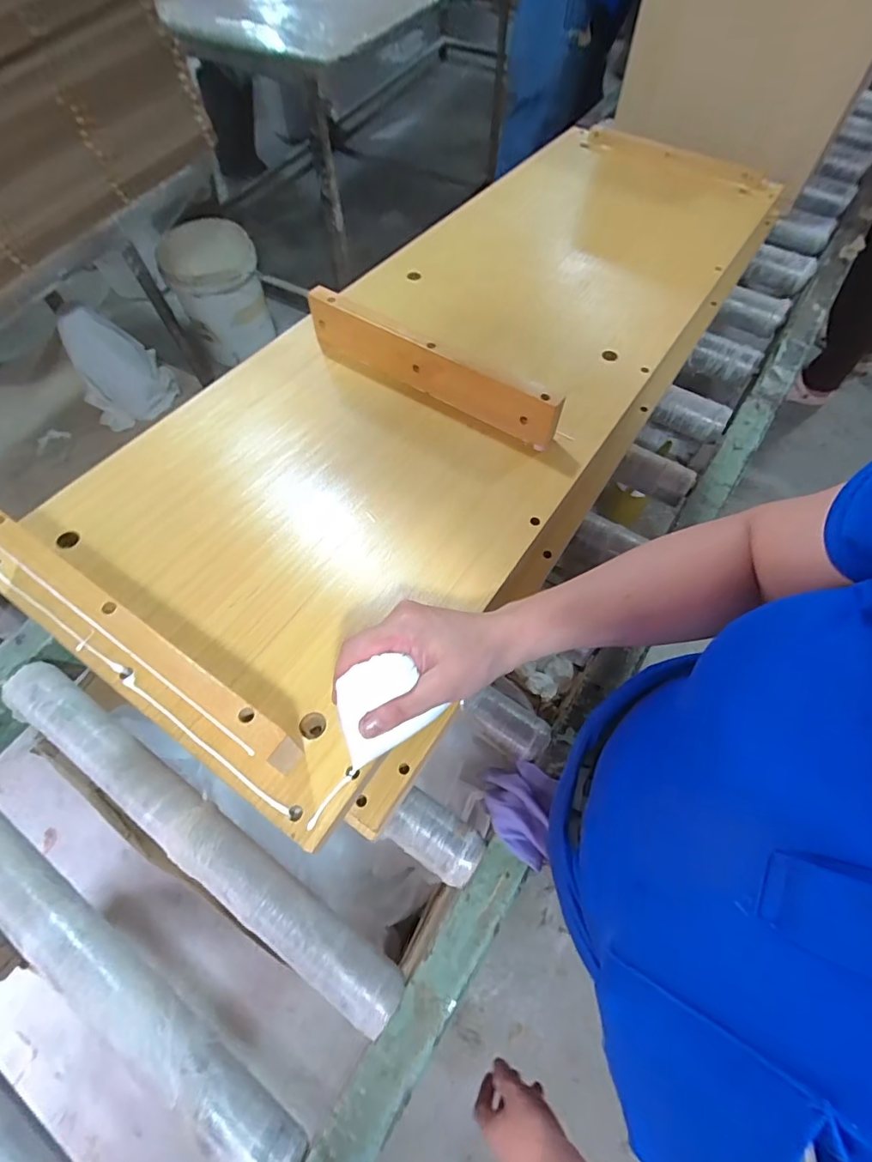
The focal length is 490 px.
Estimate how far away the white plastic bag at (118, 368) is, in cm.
135.9
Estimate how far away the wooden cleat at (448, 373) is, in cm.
52.5
